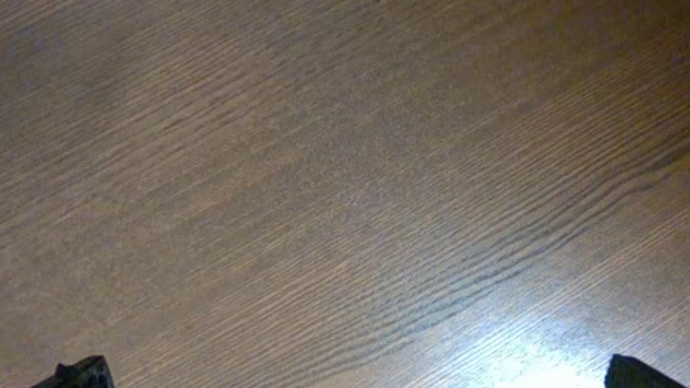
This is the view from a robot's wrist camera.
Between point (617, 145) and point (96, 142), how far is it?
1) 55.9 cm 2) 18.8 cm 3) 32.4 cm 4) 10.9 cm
3

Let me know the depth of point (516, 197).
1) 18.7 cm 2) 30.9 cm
2

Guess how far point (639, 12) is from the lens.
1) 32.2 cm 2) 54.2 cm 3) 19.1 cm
1

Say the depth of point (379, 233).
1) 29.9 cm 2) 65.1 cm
1

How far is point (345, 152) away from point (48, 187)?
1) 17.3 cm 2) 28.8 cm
1

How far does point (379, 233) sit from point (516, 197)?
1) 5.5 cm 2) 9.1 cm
2

